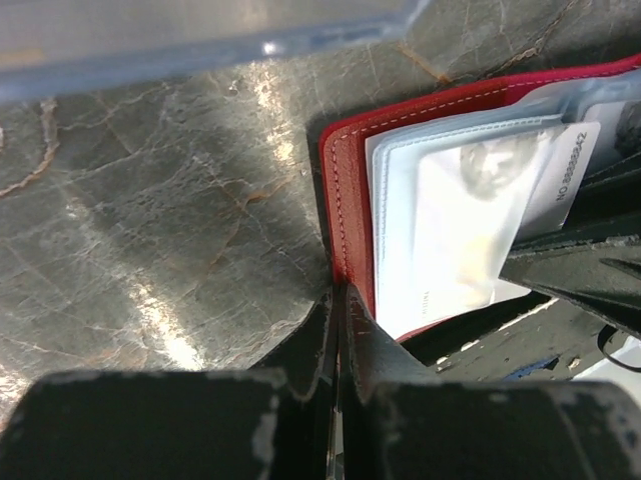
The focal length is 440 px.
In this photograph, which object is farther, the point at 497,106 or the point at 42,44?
the point at 497,106

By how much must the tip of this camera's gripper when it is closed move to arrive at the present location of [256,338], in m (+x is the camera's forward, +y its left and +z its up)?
(0.000, 0.028, -0.015)

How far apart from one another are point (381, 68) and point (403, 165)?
26 millimetres

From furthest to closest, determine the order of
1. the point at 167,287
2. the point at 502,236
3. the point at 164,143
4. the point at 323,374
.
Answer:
the point at 502,236 > the point at 167,287 > the point at 164,143 > the point at 323,374

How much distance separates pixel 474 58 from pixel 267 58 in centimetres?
5.9

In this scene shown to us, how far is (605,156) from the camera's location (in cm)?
13.8

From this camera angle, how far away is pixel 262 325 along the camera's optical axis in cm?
14.7

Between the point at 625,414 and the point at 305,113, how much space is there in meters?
0.093

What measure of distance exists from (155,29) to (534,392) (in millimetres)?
90

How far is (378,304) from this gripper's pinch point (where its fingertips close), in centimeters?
1.5

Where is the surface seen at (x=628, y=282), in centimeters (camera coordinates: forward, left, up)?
(12.9, -9.6, -1.3)

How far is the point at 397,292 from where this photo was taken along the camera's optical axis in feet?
0.501

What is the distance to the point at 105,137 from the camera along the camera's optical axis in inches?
3.70

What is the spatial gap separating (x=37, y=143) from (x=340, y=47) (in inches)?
2.67

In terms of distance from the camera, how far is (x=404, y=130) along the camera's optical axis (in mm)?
118

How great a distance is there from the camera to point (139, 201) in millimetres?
105

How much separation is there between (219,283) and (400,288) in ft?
0.203

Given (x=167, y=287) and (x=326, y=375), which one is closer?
(x=326, y=375)

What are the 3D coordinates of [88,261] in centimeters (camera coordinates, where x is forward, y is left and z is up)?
(10.9, 5.6, -0.5)

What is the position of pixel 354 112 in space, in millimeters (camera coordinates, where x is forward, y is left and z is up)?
(114, -9, 33)

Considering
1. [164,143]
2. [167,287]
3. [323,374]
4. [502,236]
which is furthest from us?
[502,236]

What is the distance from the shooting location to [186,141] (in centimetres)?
10.1

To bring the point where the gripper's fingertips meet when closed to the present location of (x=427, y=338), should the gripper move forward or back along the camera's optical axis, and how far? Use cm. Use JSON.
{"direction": "forward", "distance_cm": 5.9}

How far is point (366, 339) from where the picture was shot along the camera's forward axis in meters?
0.095

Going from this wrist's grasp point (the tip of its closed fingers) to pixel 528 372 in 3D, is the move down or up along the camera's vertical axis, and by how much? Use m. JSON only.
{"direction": "down", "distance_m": 0.063}

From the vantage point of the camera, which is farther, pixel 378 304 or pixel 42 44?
pixel 378 304

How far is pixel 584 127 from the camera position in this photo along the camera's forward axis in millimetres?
124
